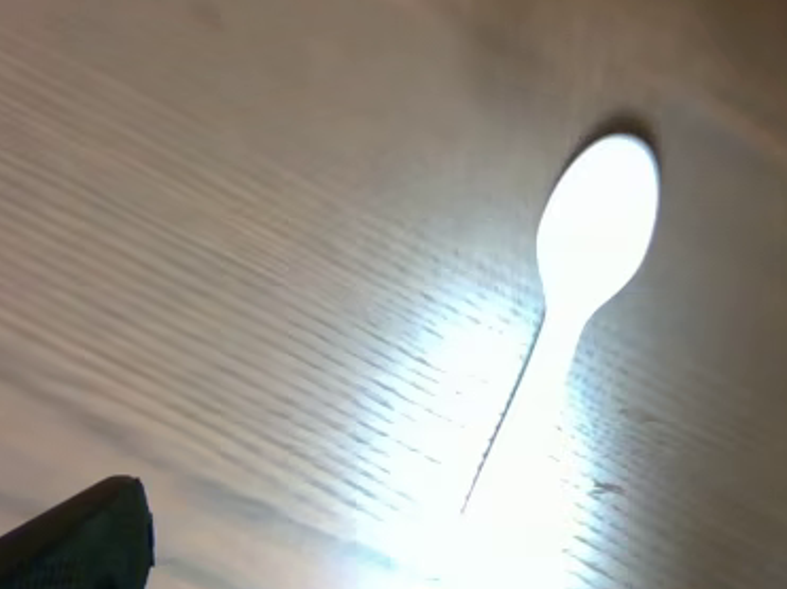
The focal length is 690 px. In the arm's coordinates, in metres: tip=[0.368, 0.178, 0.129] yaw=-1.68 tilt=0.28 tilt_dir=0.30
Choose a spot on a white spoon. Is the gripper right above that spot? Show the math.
White spoon: at (599, 219)
Where the gripper would land: (541, 282)
Offset right in the image ≈ 0.018 m
Offset up in the image ≈ 0.021 m
Image right, in the arm's axes = (cos(yaw), sin(yaw)) = (cos(-1.68), sin(-1.68)) = (-0.109, -0.994)
Image up, in the arm's axes = (-sin(yaw), cos(yaw)) = (0.994, -0.109)
Move = offset right × image right + offset up × image up = 0.018 × (-0.109, -0.994) + 0.021 × (0.994, -0.109) = (0.019, -0.020) m
Goal = tip + move = (0.368, 0.178) + (0.019, -0.020) = (0.387, 0.158) m
Distance to move = √(0.019² + (-0.020)²) = 0.028 m
Lined up (within 0.02 m)? 0.028 ≥ 0.02, so no
